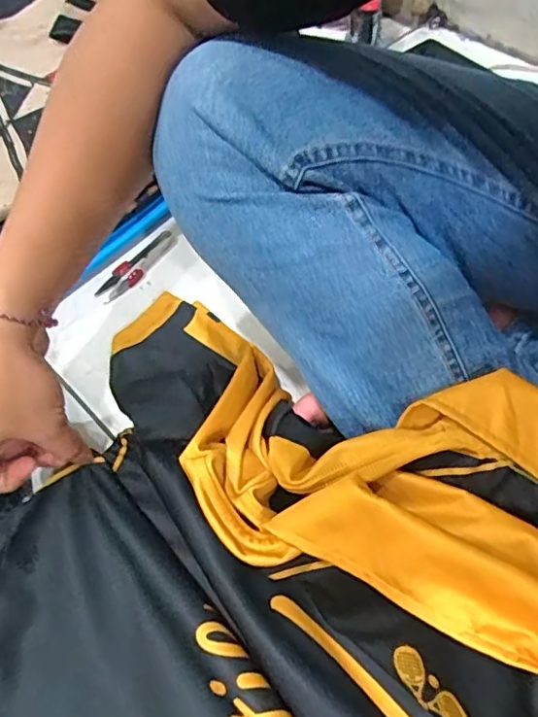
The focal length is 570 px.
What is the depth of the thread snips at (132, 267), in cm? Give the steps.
Opposite edges: (96, 297), (175, 237)
Physical size: about 9.9 cm
Apparent size = sqrt((175 - 96)^2 + (297 - 237)^2) = 99 px
Depth = focal length * physical size / apparent size = 570 * 9.9 / 99 = 57.0 cm
